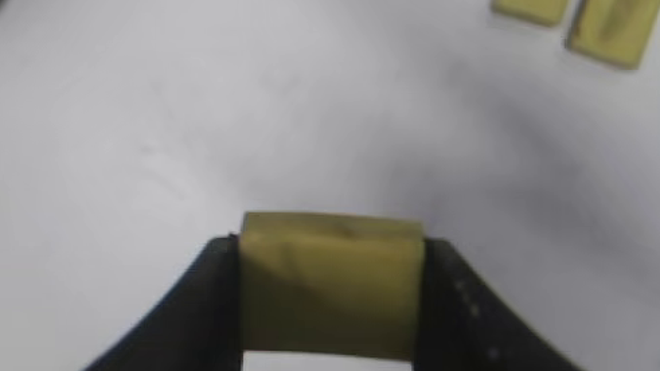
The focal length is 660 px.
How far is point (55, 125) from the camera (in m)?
0.248
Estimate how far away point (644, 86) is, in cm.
22.2
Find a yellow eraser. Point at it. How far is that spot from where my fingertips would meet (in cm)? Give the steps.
Where the fingertips would meet: pixel (328, 305), depth: about 12.0 cm
Yellow eraser: pixel (332, 281), depth: about 10.8 cm
Ahead = object depth - fingertip depth = 10.8 - 12.0 = -1.2 cm
Right of the fingertips: about 0.0 cm
Down from the fingertips: about -0.7 cm
Straight-line distance = sqrt(ahead^2 + right^2 + down^2) = sqrt((-1.2)^2 + 0.0^2 + (-0.7)^2) = 1.4 cm
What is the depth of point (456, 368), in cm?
9.0
